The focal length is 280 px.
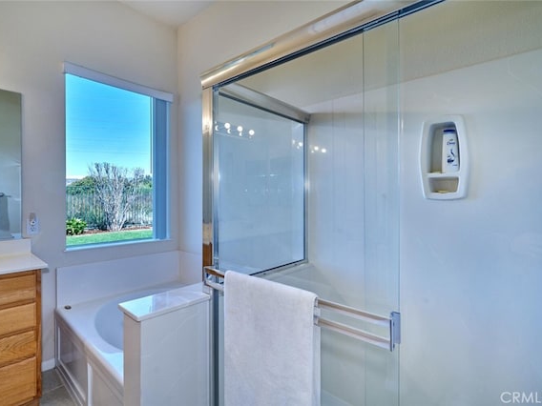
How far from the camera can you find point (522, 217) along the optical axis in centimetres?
118

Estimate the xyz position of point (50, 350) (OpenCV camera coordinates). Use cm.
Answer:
(-154, 102, 197)

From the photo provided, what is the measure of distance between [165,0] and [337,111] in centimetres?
172

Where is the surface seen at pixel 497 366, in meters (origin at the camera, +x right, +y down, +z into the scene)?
(0.99, 0.71, 1.24)

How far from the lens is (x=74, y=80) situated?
6.98 ft

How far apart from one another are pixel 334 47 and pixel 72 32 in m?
1.92

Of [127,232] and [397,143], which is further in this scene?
[127,232]

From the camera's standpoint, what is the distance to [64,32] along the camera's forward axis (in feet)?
6.64

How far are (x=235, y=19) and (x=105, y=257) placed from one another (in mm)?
2125

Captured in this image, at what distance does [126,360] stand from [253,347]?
1.78ft

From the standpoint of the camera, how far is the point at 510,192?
120 cm

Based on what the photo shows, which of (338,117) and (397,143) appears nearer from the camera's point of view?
(397,143)

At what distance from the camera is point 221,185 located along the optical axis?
163 cm

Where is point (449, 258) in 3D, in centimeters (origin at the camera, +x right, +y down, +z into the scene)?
(85, 27, 136)

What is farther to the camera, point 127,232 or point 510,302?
point 127,232

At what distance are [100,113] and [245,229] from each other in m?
1.58

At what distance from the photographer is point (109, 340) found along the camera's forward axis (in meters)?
1.95

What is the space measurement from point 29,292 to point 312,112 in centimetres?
191

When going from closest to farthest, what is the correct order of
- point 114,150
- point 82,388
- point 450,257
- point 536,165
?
point 536,165 → point 450,257 → point 82,388 → point 114,150

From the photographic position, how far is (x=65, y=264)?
2049mm

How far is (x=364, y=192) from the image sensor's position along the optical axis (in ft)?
5.03

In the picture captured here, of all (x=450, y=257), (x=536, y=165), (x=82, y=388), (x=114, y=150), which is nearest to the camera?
(x=536, y=165)

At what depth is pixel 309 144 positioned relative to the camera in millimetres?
1907
